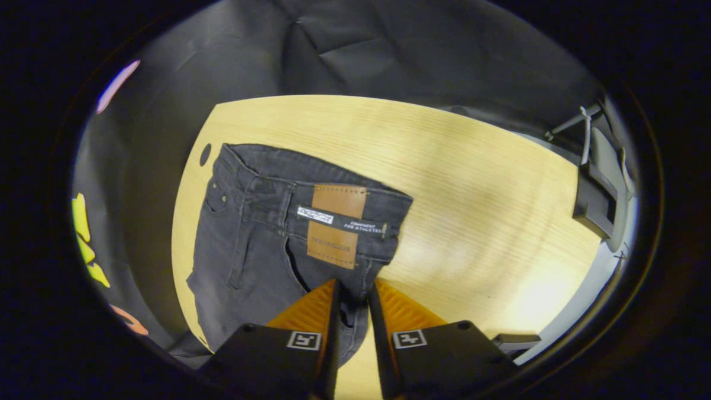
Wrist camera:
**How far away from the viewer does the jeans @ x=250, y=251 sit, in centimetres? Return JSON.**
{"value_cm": 18.6}

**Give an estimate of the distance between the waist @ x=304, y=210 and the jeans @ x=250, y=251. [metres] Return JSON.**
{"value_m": 0.097}

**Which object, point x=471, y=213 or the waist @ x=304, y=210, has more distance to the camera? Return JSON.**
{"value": "waist @ x=304, y=210"}

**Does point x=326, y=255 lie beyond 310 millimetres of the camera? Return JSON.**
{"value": false}

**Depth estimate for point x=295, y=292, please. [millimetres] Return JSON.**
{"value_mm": 155}

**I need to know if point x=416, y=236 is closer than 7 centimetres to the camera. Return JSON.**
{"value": false}

